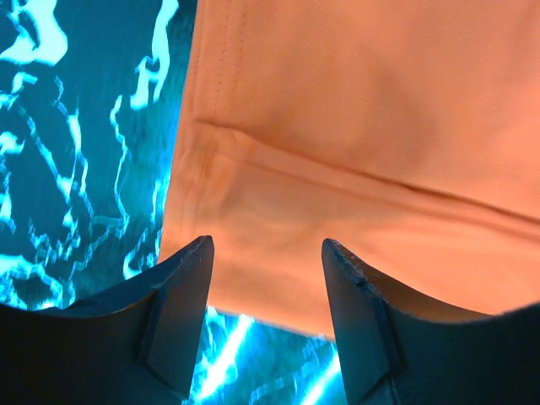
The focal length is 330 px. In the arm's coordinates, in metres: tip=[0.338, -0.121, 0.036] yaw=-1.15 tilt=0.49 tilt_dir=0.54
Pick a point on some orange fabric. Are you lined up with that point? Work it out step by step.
Orange fabric: pixel (372, 126)
Where the gripper would land: (270, 226)
Gap right in the image ~ 0.046 m
Gap up in the image ~ 0.053 m
Image right, in the arm's axes = (cos(yaw), sin(yaw)) = (cos(-1.15), sin(-1.15)) = (0.408, -0.913)
Image up, in the arm's axes = (-sin(yaw), cos(yaw)) = (0.913, 0.408)
Move = gap right * image right + gap up * image up = 0.046 * (0.408, -0.913) + 0.053 * (0.913, 0.408) = (0.067, -0.020) m
New position = tip + move = (0.338, -0.121) + (0.067, -0.020) = (0.405, -0.141) m
Distance to move = sqrt(0.067**2 + (-0.020)**2) = 0.070 m
Lined up (within 0.02 m)? 0.070 >= 0.02, so no
